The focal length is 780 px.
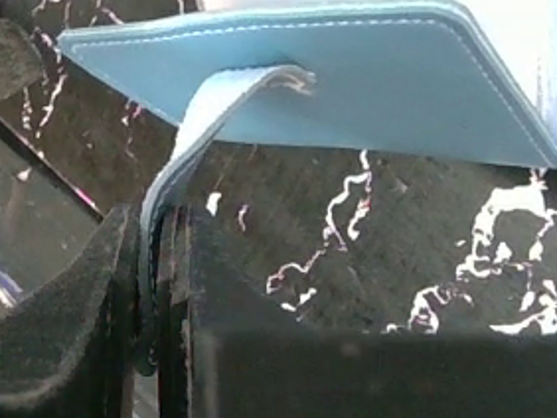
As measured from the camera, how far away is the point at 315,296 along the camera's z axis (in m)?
0.254

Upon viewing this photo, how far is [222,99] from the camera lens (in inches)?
5.84

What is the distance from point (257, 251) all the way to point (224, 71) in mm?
111

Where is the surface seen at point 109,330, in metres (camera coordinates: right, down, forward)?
(-0.019, 0.014, 0.088)

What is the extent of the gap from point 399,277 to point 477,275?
0.023m

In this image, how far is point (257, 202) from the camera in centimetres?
25.3

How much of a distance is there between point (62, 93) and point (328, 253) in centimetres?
11.9

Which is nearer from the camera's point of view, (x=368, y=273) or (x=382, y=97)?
(x=382, y=97)

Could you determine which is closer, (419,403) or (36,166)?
(419,403)

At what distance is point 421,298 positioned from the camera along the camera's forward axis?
0.766 ft

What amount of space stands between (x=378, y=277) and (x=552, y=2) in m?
0.096

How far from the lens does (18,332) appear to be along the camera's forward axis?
0.268 feet

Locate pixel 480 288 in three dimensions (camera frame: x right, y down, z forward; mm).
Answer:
(55, 21, 223)

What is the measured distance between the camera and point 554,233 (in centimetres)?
20.6

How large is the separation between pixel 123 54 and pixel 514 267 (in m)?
0.123

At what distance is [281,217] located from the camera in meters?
0.250

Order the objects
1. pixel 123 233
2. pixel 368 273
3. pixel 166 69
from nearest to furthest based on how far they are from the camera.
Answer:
1. pixel 123 233
2. pixel 166 69
3. pixel 368 273

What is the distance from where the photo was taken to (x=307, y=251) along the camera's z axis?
0.817 ft

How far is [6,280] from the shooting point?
345 millimetres

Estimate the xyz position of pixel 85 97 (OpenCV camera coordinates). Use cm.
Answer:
(-7.1, -4.1, 27.9)

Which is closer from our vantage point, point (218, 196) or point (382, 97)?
point (382, 97)

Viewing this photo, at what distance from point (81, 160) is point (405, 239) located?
5.10 inches

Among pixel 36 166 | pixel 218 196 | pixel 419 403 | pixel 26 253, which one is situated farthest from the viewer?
pixel 26 253
